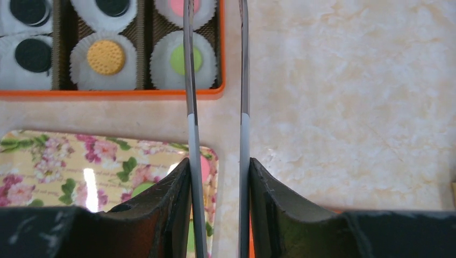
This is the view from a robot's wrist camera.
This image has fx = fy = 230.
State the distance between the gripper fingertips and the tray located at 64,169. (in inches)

11.3 inches.

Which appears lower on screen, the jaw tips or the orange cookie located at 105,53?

The jaw tips.

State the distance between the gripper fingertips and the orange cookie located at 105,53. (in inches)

10.6 inches.

